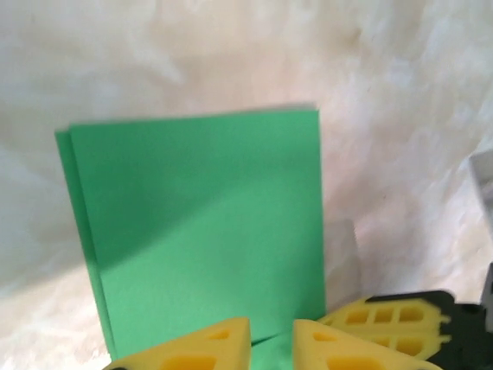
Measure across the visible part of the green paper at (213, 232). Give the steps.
Real span ≈ 9.4 cm
Edges: (93, 241), (322, 224)
Span in the image = sqrt((322 - 93)^2 + (241 - 224)^2) = 230 px
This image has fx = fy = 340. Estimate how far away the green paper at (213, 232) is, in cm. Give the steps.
Distance = focal length * real span / span in the image = 340 * 9.4 / 230 = 13.9 cm
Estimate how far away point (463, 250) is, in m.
0.23
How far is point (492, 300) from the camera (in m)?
0.12
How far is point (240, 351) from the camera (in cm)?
7.4
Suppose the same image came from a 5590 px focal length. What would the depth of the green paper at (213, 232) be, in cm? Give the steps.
Distance = focal length * real span / span in the image = 5590 * 9.4 / 230 = 228.5 cm
